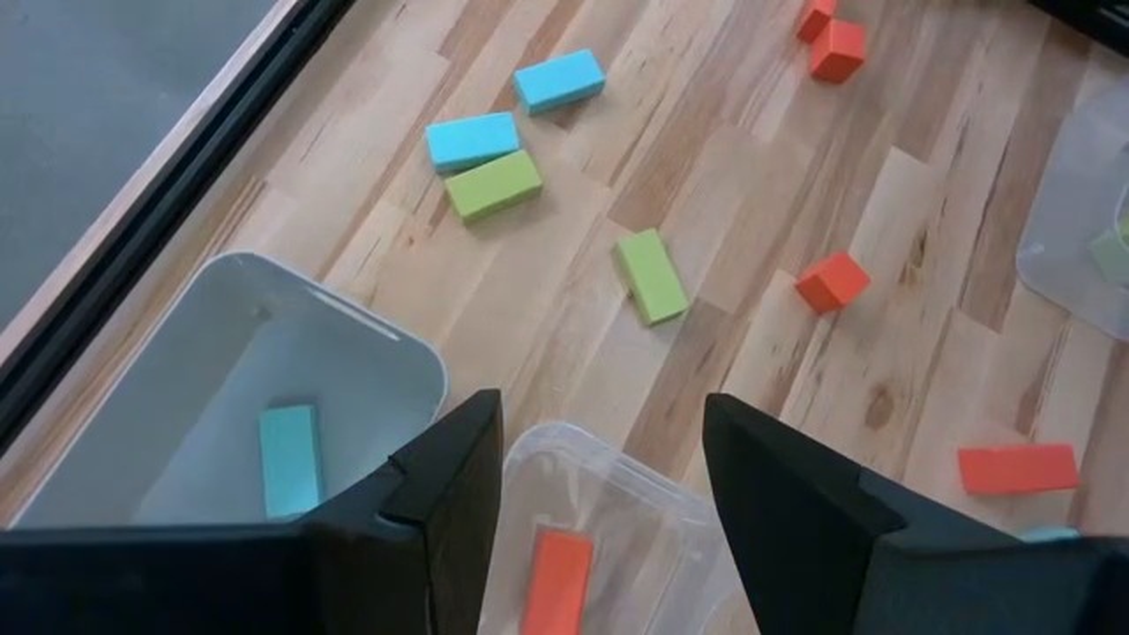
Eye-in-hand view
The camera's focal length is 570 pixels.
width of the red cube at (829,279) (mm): 42
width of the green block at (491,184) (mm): 33
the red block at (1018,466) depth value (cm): 38
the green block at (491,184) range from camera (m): 0.38
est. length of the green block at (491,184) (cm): 6
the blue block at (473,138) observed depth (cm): 39
